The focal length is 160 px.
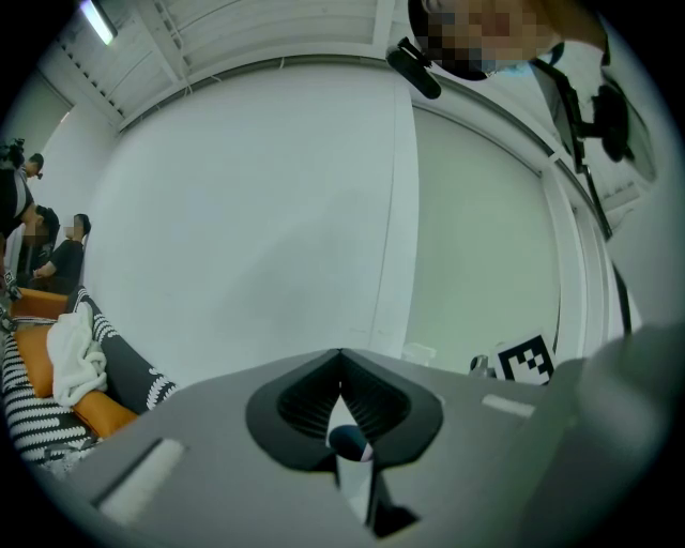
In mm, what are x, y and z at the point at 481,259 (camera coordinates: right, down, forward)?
(686, -64, 654)

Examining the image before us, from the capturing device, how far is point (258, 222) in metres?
0.462

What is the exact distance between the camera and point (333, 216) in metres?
0.469

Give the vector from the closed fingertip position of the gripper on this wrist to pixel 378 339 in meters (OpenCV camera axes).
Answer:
(0.090, 0.130, 0.304)

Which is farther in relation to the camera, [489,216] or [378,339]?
[489,216]

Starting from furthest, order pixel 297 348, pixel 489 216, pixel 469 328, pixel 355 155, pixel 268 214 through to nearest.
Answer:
pixel 489 216 > pixel 469 328 > pixel 355 155 > pixel 268 214 > pixel 297 348

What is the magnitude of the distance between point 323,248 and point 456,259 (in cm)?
61.1

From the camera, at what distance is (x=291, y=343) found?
403 mm

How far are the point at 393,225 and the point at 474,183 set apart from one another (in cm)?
77.3

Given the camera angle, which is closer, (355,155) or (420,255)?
(355,155)

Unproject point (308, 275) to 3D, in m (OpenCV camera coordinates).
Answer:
(-0.092, 0.009, 0.437)

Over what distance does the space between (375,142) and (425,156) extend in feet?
1.383

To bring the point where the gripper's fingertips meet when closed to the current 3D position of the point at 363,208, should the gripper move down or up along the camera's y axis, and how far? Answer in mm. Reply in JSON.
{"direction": "up", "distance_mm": 252}

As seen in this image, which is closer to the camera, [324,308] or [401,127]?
[324,308]

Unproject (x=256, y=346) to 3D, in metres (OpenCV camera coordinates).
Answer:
(-0.240, 0.206, 0.397)

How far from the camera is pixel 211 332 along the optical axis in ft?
1.302

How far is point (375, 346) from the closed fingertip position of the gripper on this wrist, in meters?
0.344

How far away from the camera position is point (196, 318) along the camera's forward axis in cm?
40.2

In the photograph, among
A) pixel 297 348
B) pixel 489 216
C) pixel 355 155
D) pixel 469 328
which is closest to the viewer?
pixel 297 348

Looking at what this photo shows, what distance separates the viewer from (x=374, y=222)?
1.543 ft

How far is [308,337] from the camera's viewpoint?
40.8cm

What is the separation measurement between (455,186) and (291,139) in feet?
2.763

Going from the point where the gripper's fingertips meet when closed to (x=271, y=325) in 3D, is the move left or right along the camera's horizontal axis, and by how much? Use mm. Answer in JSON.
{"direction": "left", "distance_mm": 202}

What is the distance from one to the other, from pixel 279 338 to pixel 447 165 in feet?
3.823

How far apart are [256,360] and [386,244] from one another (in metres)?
0.501

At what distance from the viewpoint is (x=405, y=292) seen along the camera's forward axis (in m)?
0.439

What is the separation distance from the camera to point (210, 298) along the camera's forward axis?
416 millimetres
